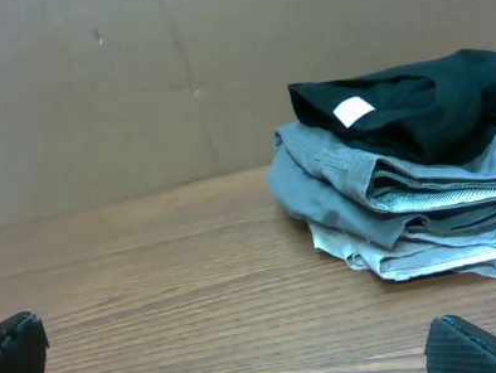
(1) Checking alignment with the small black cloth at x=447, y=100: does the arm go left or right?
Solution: right
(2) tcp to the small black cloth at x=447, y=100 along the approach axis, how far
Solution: 27.4cm
